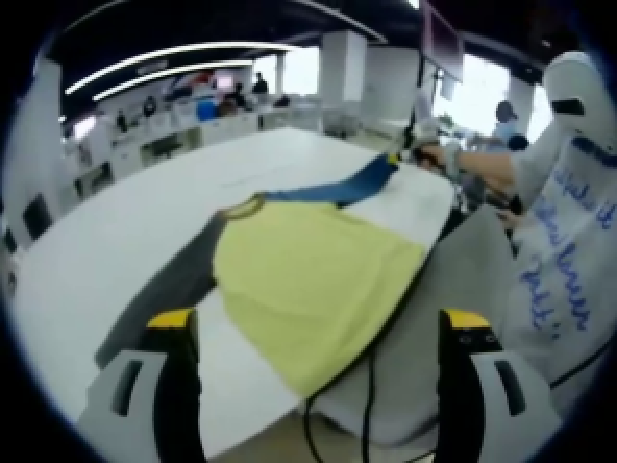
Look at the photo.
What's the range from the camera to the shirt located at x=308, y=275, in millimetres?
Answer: ~351 mm
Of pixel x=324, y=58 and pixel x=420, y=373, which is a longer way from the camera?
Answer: pixel x=324, y=58
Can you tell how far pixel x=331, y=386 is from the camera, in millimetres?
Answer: ~204 mm
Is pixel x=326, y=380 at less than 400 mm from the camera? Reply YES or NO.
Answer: YES
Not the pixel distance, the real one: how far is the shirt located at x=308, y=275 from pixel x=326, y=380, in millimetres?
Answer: ~183 mm
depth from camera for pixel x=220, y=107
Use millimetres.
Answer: ~2025 mm
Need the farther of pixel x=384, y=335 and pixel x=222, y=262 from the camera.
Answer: pixel x=222, y=262
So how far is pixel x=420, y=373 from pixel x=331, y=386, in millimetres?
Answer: ~129 mm
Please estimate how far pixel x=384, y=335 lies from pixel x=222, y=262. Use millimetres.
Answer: ~307 mm
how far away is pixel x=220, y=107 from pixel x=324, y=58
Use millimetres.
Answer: ~3059 mm
